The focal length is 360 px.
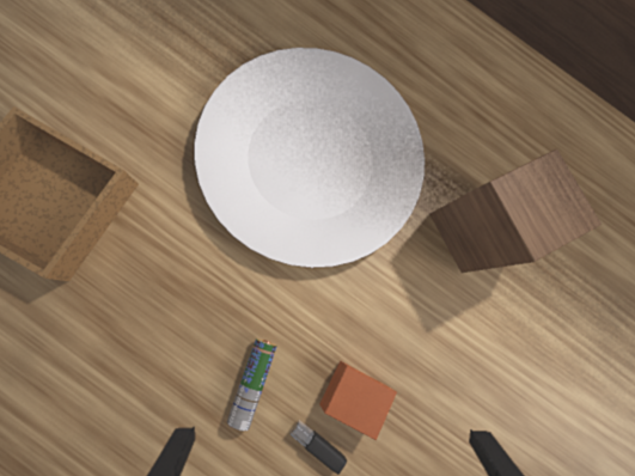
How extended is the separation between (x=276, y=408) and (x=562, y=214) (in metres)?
0.256

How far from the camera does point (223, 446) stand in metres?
0.280

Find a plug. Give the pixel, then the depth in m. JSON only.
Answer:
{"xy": [319, 447], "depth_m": 0.278}

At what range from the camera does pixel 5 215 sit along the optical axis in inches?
11.12

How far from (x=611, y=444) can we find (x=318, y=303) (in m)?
0.288

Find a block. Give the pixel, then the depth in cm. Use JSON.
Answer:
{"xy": [358, 400], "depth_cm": 27.7}

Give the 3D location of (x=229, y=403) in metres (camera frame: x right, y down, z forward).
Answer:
(-0.071, 0.132, 0.286)

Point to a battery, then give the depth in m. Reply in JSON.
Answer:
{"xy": [251, 385], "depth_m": 0.274}

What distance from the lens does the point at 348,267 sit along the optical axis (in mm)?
321

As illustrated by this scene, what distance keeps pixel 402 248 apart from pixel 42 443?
0.322 m

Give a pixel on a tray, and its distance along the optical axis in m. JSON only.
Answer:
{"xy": [35, 196], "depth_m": 0.288}

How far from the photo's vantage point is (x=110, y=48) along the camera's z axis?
323 mm

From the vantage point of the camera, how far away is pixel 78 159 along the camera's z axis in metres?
0.299

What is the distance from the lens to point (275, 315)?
0.304m

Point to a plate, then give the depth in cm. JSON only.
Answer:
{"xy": [309, 157], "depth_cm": 32.9}

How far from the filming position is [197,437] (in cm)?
27.8

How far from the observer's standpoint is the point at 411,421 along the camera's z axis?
0.305m

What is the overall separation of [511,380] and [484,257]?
0.120m

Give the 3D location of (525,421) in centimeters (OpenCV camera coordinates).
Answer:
(18.0, 16.0, 32.0)
